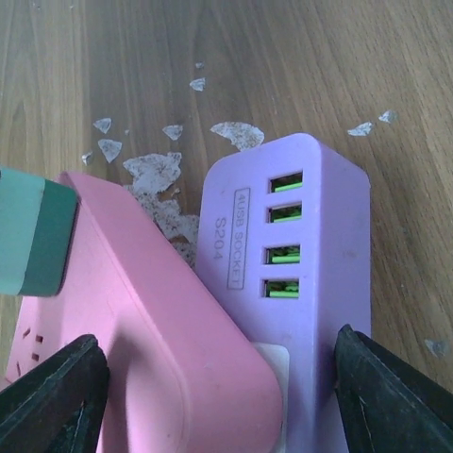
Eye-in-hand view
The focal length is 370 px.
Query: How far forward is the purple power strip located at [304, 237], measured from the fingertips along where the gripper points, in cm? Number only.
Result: 1.7
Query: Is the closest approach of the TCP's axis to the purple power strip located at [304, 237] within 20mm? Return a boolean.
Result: False
